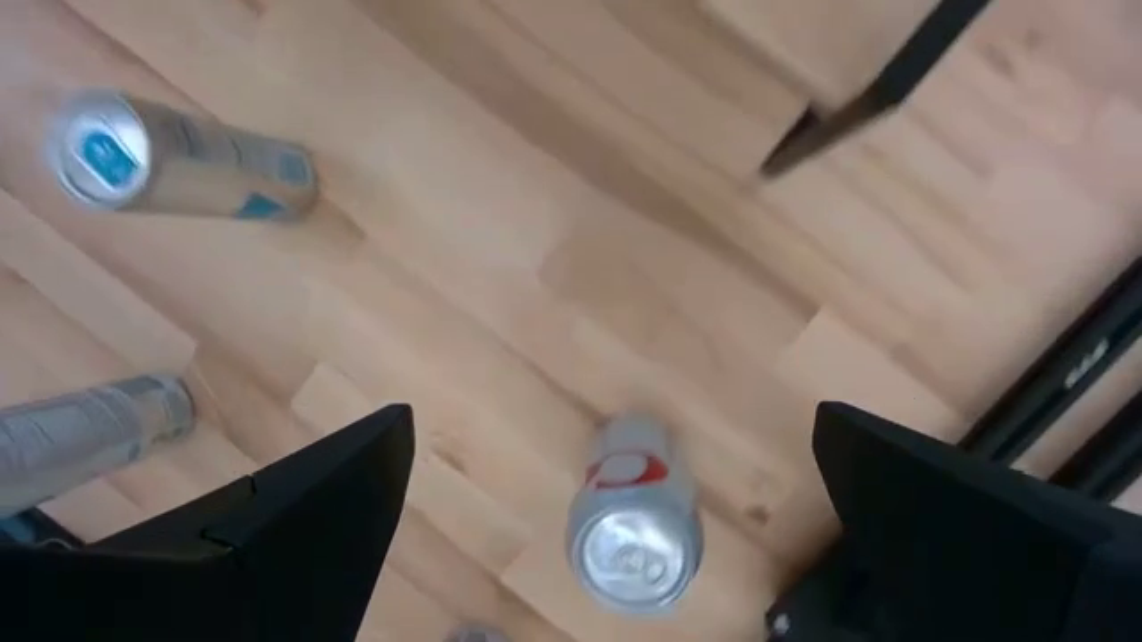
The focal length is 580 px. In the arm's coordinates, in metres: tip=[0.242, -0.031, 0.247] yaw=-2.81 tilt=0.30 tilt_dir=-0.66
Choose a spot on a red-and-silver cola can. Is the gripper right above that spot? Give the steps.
Red-and-silver cola can: at (632, 526)
Where the gripper would land: (652, 308)
Gap right in the picture ~ -0.005 m
Gap up in the picture ~ -0.087 m
Picture right, in the arm's axes = (cos(yaw), sin(yaw)) = (cos(-2.81), sin(-2.81)) = (-0.946, -0.326)
Picture up, in the arm's axes = (-sin(yaw), cos(yaw)) = (0.326, -0.946)
Move = gap right * picture right + gap up * picture up = -0.005 * (-0.946, -0.326) + (-0.087) * (0.326, -0.946) = (-0.024, 0.084) m
Target = tip + move = (0.242, -0.031) + (-0.024, 0.084) = (0.218, 0.053) m
Length of the move = sqrt((-0.024)**2 + 0.084**2) = 0.087 m
Lined up (within 0.02 m)? 0.087 >= 0.02, so no
